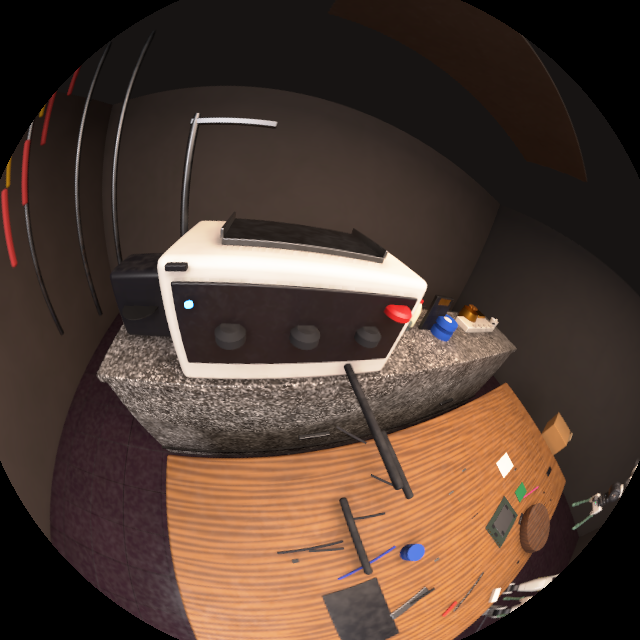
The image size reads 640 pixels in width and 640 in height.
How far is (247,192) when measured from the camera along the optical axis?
1780mm

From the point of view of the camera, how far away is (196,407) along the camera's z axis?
30.71 inches

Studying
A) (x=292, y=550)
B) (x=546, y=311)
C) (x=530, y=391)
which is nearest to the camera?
(x=292, y=550)

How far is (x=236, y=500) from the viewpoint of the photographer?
54.0 centimetres

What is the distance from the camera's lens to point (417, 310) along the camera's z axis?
1.284 meters

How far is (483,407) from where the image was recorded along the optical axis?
116.7 centimetres

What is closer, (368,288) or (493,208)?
(368,288)

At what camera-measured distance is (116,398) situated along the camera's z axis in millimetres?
1191

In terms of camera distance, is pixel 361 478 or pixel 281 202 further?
pixel 281 202

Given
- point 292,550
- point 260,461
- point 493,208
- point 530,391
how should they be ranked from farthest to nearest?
1. point 493,208
2. point 530,391
3. point 260,461
4. point 292,550

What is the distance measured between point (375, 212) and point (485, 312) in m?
2.751

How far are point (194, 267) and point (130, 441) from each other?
5.663ft

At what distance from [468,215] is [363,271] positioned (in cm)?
333.0

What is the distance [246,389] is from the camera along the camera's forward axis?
0.738 meters

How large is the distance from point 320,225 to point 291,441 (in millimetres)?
2124

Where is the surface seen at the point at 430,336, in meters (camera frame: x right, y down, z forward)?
(0.766, 0.114, 1.321)

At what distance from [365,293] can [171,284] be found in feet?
1.749

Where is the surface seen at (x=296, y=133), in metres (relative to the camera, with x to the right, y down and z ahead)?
(-0.232, -1.843, 1.497)

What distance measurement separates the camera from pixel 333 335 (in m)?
0.678

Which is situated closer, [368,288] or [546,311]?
[368,288]

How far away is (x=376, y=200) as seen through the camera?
2.148 m

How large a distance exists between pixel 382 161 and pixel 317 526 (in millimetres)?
2983

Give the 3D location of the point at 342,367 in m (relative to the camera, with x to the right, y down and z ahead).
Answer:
(0.090, 0.190, 0.827)
